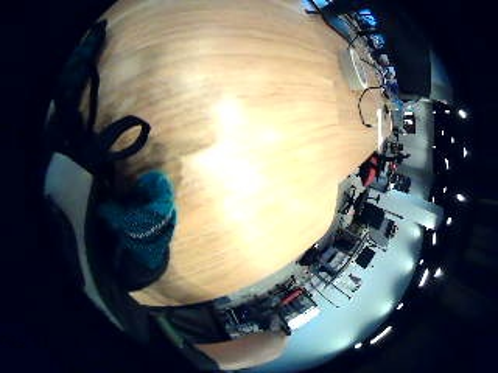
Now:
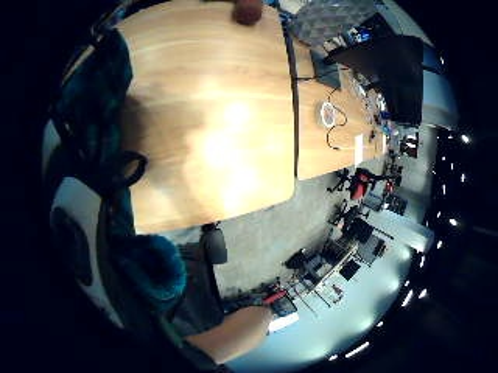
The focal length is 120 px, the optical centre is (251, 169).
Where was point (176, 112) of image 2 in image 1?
out of view
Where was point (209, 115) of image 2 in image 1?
out of view
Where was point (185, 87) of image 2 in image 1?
out of view
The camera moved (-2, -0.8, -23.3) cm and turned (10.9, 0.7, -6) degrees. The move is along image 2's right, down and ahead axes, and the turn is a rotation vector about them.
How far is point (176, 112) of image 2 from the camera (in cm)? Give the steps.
Same point in image 1: out of view, so can't triangulate
Estimated depth ≈ 22.5 cm
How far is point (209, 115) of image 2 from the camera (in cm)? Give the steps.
Same point in image 1: out of view, so can't triangulate
Estimated depth ≈ 25.8 cm
